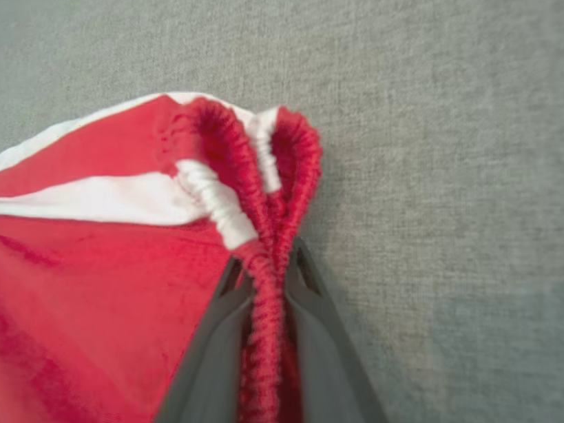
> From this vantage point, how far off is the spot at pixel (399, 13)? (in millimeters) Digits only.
108
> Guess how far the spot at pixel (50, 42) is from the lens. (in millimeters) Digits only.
205
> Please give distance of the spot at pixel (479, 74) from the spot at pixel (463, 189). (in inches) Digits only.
1.3
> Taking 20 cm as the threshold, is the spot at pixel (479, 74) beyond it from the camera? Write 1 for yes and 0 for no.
0
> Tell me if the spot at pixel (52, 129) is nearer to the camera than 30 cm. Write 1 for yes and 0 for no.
1
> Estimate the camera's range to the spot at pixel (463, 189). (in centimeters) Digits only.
9.1
